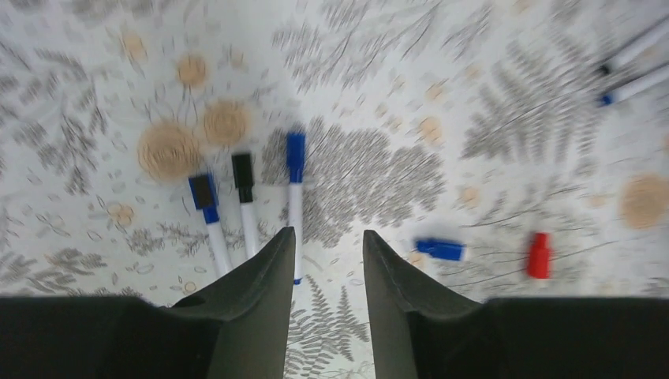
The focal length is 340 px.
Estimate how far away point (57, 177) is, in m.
0.21
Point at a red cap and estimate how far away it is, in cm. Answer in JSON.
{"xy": [540, 250], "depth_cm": 25.7}
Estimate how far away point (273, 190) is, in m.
0.23
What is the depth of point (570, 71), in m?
0.25
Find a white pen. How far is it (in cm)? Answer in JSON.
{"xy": [203, 189], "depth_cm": 21.6}
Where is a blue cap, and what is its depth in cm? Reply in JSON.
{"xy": [296, 138], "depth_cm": 22.0}
